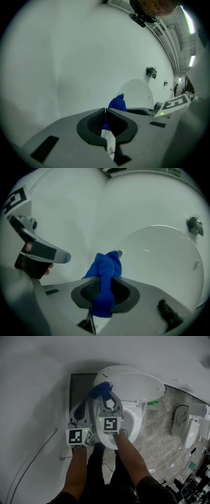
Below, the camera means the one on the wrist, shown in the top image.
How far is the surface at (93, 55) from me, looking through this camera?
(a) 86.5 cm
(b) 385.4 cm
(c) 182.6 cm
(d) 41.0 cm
d

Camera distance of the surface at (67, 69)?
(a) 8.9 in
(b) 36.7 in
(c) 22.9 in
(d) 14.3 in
d

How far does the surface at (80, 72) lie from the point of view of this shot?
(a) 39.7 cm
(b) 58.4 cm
a

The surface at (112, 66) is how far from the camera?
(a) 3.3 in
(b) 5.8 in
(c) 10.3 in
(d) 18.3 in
d

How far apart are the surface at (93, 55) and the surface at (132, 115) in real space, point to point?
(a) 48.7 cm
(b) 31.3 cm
a

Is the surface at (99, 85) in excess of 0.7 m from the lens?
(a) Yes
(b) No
b

